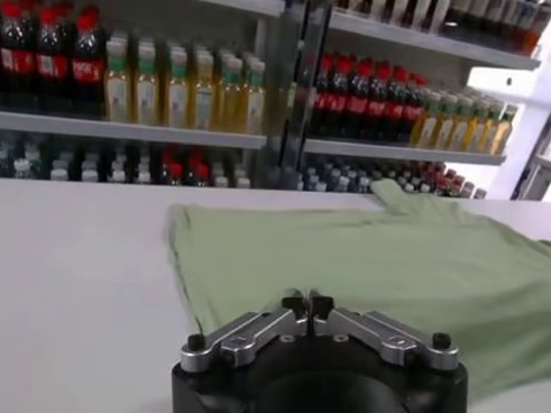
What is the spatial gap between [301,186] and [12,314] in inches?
38.03

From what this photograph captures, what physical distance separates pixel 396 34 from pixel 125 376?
1147mm

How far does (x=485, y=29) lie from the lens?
122.2 centimetres

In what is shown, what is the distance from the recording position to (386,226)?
54.0 cm

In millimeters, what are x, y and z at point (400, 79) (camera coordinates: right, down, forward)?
(402, -410, 1189)

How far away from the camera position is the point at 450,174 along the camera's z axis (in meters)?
1.459

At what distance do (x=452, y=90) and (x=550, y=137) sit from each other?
0.390 metres

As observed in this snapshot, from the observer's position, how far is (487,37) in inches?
48.57

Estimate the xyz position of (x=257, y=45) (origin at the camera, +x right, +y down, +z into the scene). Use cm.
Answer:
(-6.1, -54.7, 126.7)

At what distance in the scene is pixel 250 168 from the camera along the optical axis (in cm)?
129.0

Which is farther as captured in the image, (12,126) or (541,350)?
(12,126)

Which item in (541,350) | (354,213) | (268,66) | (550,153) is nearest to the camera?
(541,350)

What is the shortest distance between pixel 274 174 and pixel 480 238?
632 mm

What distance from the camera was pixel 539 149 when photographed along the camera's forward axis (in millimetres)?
1317

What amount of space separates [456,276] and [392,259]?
80 mm

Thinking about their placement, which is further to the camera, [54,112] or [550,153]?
[550,153]

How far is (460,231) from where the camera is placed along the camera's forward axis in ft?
1.877

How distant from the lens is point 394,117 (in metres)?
1.206

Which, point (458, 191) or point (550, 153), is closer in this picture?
point (458, 191)

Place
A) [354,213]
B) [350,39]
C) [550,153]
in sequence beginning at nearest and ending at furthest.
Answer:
[354,213] < [350,39] < [550,153]

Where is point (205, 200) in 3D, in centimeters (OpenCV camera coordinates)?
(-9.5, -0.8, 51.1)

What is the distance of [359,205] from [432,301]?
0.784ft

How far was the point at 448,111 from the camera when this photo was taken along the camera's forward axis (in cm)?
126.2
